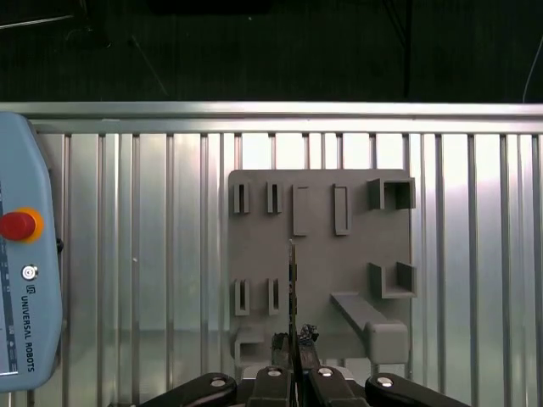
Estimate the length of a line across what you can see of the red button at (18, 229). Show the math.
Physical size: about 2.8 cm
Edges: (18, 212), (18, 240)
Size in pixels = 240 - 212 = 28 px
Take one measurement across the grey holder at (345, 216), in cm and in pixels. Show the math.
Physical size: about 21.6 cm
Edges: (320, 170), (324, 358)
Size in pixels = sqrt((324 - 320)^2 + (358 - 170)^2) = 188 px
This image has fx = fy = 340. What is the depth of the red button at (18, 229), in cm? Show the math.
Distance from the camera = focal length * physical size / size in pixels = 340 * 2.8 / 28 = 34.0 cm
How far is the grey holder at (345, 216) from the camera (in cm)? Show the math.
Distance from the camera = focal length * physical size / size in pixels = 340 * 21.6 / 188 = 39.1 cm
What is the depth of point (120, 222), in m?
0.386
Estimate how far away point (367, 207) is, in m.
0.388
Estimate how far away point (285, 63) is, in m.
1.213
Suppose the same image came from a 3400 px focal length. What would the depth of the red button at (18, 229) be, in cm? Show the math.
Distance from the camera = focal length * physical size / size in pixels = 3400 * 2.8 / 28 = 340.0 cm
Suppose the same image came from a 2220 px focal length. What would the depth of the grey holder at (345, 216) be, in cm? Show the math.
Distance from the camera = focal length * physical size / size in pixels = 2220 * 21.6 / 188 = 255.1 cm
